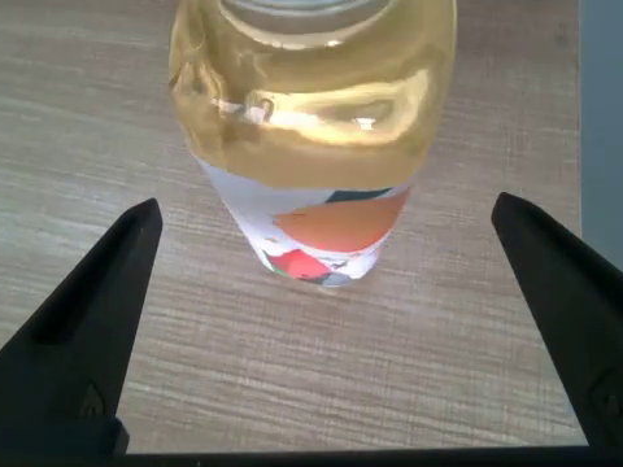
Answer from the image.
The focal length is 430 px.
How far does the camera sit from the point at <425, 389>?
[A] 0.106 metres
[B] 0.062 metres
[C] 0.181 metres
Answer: [C] 0.181 metres
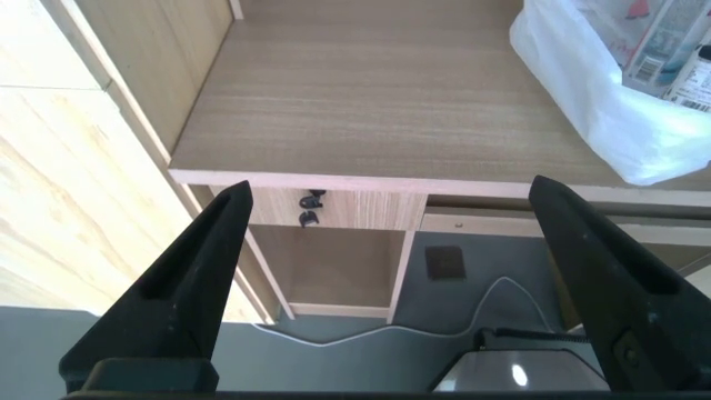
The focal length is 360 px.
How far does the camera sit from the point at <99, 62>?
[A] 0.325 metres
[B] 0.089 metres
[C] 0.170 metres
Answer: [A] 0.325 metres
